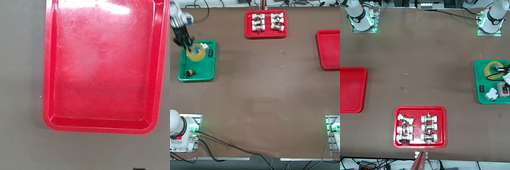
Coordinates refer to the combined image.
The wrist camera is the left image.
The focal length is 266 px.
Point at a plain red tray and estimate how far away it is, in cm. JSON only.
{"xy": [103, 55], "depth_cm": 60.7}
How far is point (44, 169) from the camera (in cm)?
65.6
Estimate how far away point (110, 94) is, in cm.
62.2
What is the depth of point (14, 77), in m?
0.62
